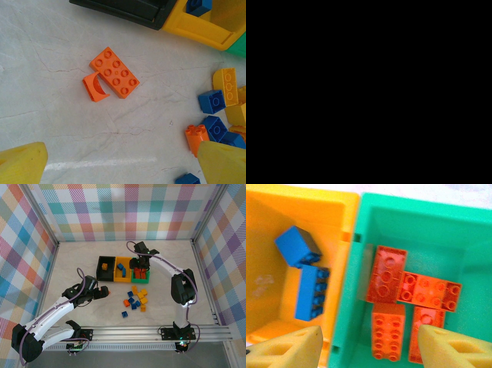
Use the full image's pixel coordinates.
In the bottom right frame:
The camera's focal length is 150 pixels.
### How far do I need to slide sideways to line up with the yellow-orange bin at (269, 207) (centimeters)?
10.6cm left

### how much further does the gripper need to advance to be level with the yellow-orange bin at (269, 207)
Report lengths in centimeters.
about 10.6cm

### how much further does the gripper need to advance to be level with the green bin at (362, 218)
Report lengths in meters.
about 0.052m

